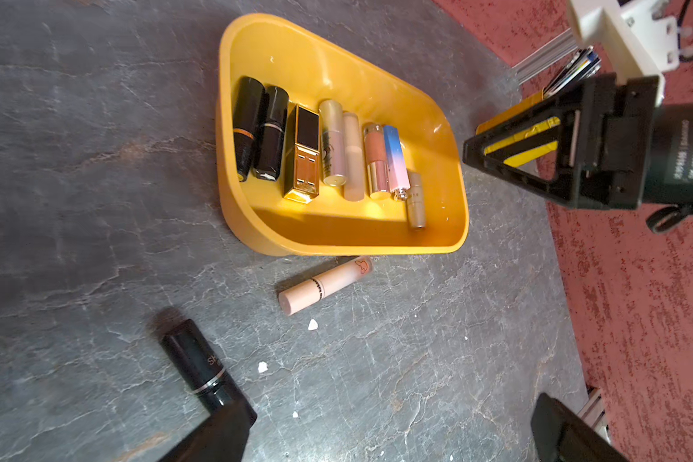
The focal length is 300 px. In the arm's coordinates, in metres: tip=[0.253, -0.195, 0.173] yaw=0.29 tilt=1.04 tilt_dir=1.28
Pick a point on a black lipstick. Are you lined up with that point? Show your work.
Black lipstick: at (197, 366)
Where the gripper would land if lowered vertically: (237, 386)
Gap right in the picture ≈ -0.027 m
Gap up in the picture ≈ 0.012 m
Picture right, in the arm's axes = (cos(yaw), sin(yaw)) = (cos(0.29), sin(0.29)) = (0.958, 0.286)
Picture up, in the arm's axes = (-sin(yaw), cos(yaw)) = (-0.286, 0.958)
Move = gap right × picture right + gap up × picture up = -0.027 × (0.958, 0.286) + 0.012 × (-0.286, 0.958) = (-0.029, 0.004) m
Goal = tip + move = (0.253, -0.195) + (-0.029, 0.004) = (0.224, -0.191) m
Length of the move = √((-0.029)² + 0.004²) = 0.029 m
Lined up (within 0.02 m)? 0.029 ≥ 0.02, so no
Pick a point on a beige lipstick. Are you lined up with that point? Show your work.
Beige lipstick: at (326, 285)
Where the gripper would land if lowered vertically: (237, 386)
Gap right in the picture ≈ 0.056 m
Gap up in the picture ≈ 0.070 m
Picture right, in the arm's axes = (cos(yaw), sin(yaw)) = (cos(0.29), sin(0.29)) = (0.958, 0.286)
Picture up, in the arm's axes = (-sin(yaw), cos(yaw)) = (-0.286, 0.958)
Move = gap right × picture right + gap up × picture up = 0.056 × (0.958, 0.286) + 0.070 × (-0.286, 0.958) = (0.034, 0.083) m
Goal = tip + move = (0.253, -0.195) + (0.034, 0.083) = (0.287, -0.112) m
Length of the move = √(0.034² + 0.083²) = 0.090 m
Lined up (within 0.02 m)? 0.090 ≥ 0.02, so no
